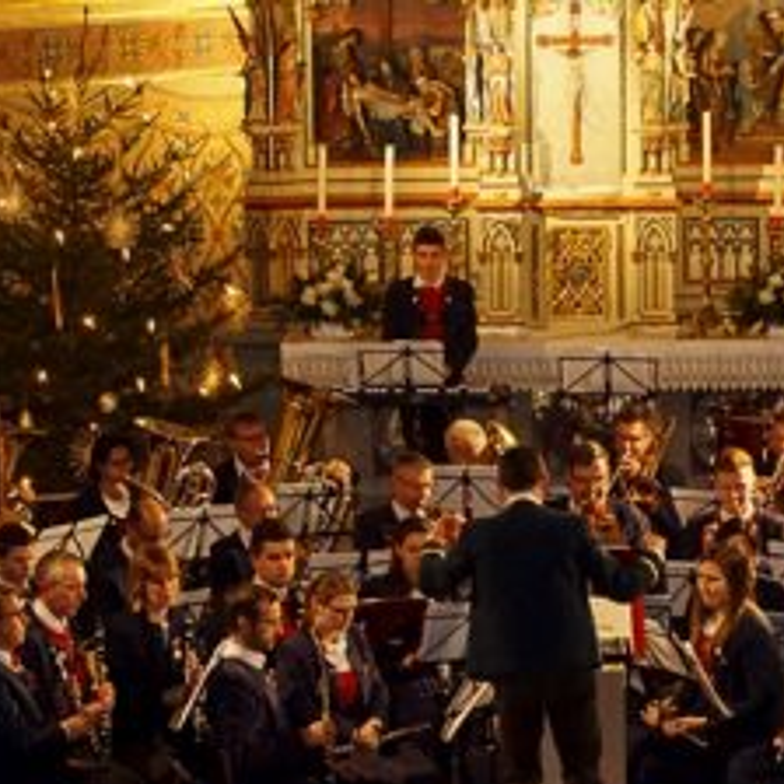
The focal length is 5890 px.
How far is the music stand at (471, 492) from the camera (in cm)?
2735.9
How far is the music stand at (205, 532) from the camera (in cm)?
2723.4
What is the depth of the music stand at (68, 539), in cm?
2700.0
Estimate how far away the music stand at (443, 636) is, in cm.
2481.2
